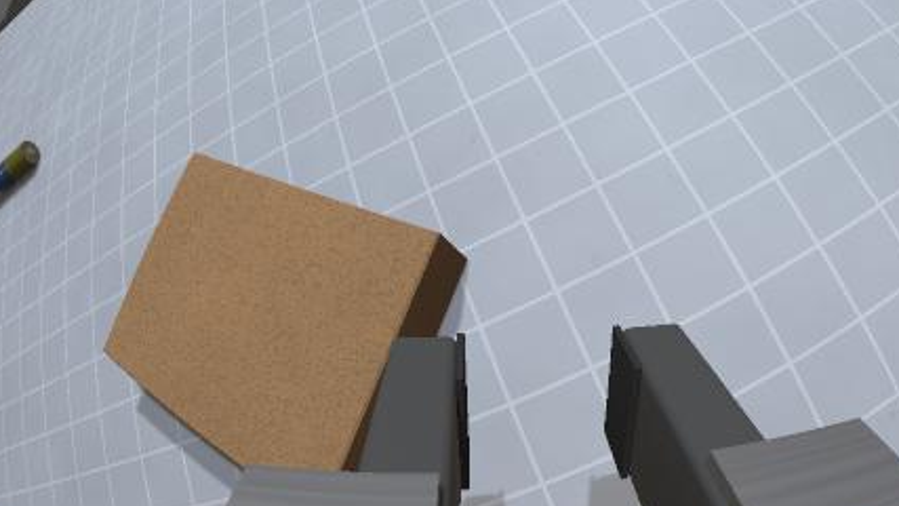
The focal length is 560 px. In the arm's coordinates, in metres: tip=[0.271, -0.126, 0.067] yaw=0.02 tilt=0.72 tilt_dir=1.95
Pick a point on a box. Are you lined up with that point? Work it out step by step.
Box: at (276, 315)
Going straight down, the gripper lands at: (584, 403)
Offset right in the picture ≈ -0.088 m
Offset up in the picture ≈ 0.028 m
Picture right, in the arm's axes = (cos(yaw), sin(yaw)) = (cos(0.02), sin(0.02)) = (1.000, 0.020)
Picture up, in the arm's axes = (-sin(yaw), cos(yaw)) = (-0.020, 1.000)
Move = offset right × picture right + offset up × picture up = -0.088 × (1.000, 0.020) + 0.028 × (-0.020, 1.000) = (-0.089, 0.026) m
Target = tip + move = (0.271, -0.126) + (-0.089, 0.026) = (0.182, -0.100) m
Length of the move = √((-0.089)² + 0.026²) = 0.093 m
Lined up (within 0.02 m)? 0.093 ≥ 0.02, so no
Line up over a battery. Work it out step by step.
Battery: at (9, 171)
Going straight down, the gripper lands at: (584, 403)
Offset right in the picture ≈ -0.358 m
Offset up in the picture ≈ 0.132 m
Picture right, in the arm's axes = (cos(yaw), sin(yaw)) = (cos(0.02), sin(0.02)) = (1.000, 0.020)
Picture up, in the arm's axes = (-sin(yaw), cos(yaw)) = (-0.020, 1.000)
Move = offset right × picture right + offset up × picture up = -0.358 × (1.000, 0.020) + 0.132 × (-0.020, 1.000) = (-0.361, 0.125) m
Target = tip + move = (0.271, -0.126) + (-0.361, 0.125) = (-0.090, -0.001) m
Length of the move = √((-0.361)² + 0.125²) = 0.382 m
Already lined up (within 0.02 m)? 0.382 ≥ 0.02, so no
